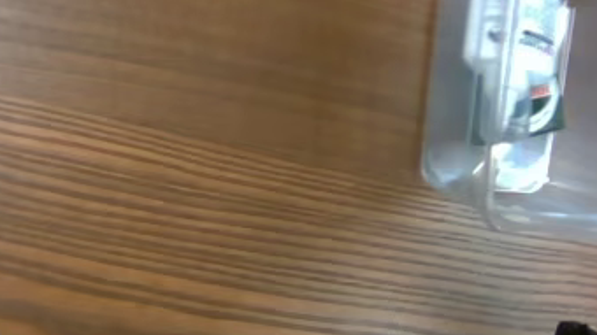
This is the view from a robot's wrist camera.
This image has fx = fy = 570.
Q: Tell me how much more distant the surface at x=496, y=277 is than the surface at x=143, y=102.
A: 8.5 cm
Q: Tell me how much more distant the surface at x=392, y=200 is than the surface at x=86, y=169.
A: 5.9 cm
Q: Depth to the surface at x=408, y=193, please.
A: 42.2 cm
Q: dist the surface at x=496, y=277 to the surface at x=86, y=169?
A: 31.3 cm
